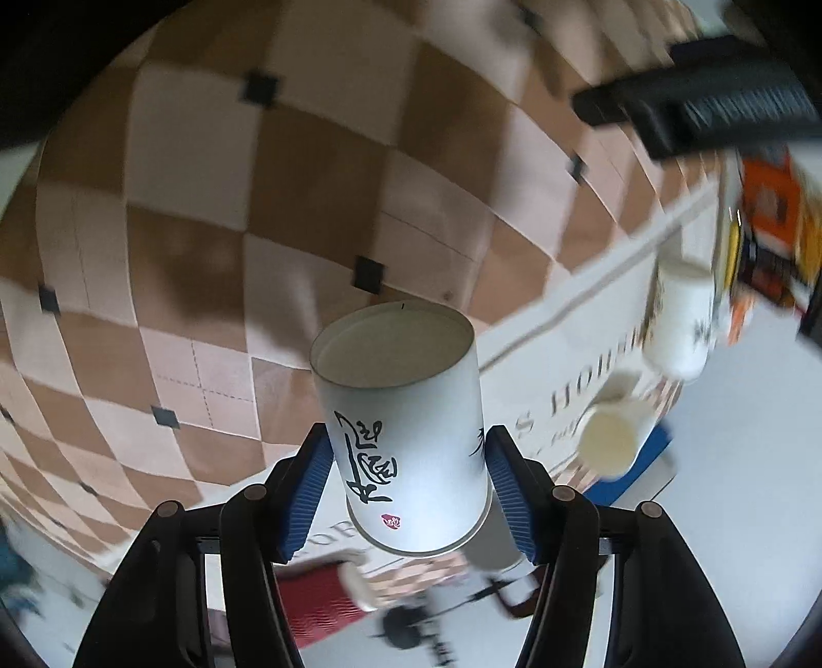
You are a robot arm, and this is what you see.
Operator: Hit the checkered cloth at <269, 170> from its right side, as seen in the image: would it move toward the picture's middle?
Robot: no
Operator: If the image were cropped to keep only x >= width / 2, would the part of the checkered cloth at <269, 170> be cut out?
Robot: yes
